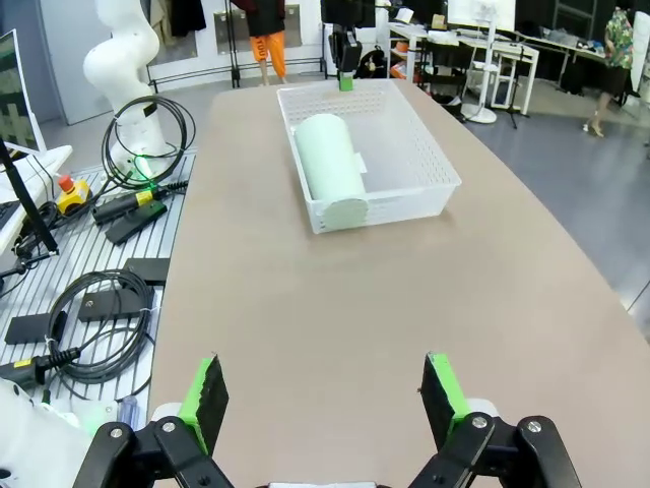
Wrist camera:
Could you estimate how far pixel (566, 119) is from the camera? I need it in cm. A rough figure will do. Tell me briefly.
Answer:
Around 314 centimeters.
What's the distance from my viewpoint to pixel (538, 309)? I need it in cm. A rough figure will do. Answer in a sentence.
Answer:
I'd estimate 40 centimeters.
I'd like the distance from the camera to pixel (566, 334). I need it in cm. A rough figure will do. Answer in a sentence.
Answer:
The camera is 37 centimeters from pixel (566, 334).
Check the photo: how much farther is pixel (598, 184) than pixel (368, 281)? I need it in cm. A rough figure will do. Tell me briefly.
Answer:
Estimated 178 centimeters.
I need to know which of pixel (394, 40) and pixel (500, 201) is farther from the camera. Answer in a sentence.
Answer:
Pixel (394, 40) is deeper.
